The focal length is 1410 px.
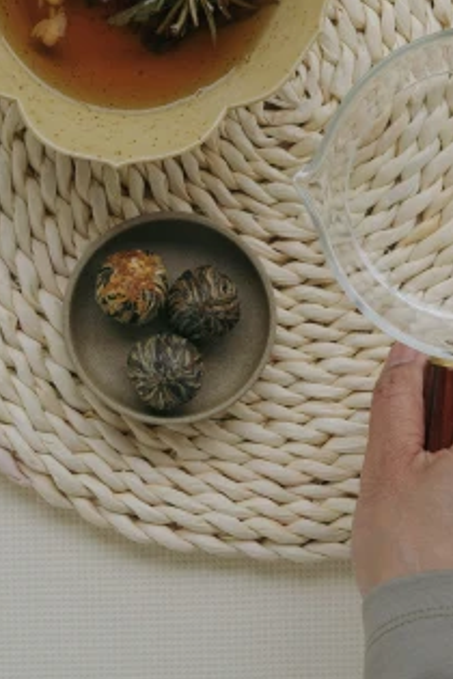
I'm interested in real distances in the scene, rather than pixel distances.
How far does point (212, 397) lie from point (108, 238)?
8 centimetres

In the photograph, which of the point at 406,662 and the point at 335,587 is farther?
the point at 335,587

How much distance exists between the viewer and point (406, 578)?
56 centimetres

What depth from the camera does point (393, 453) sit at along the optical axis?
1.91ft

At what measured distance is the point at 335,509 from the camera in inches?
24.6

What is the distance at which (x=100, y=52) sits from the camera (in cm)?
59

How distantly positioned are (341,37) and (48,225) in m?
0.15

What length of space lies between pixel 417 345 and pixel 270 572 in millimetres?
140

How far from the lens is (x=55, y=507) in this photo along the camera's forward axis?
0.64 metres

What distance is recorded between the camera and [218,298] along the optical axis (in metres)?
0.60

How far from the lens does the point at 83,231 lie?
621mm

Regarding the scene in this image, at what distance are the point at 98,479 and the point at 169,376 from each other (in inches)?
2.6

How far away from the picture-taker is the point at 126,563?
649 mm

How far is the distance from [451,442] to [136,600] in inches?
6.6

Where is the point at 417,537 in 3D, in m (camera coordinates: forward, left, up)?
(0.57, -0.08, -0.08)

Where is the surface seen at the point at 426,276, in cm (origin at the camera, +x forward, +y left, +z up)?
(61, -9, 3)

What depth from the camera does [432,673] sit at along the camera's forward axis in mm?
537

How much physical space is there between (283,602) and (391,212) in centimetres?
18

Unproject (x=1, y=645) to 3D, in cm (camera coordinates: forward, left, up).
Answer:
(66, 10, -14)
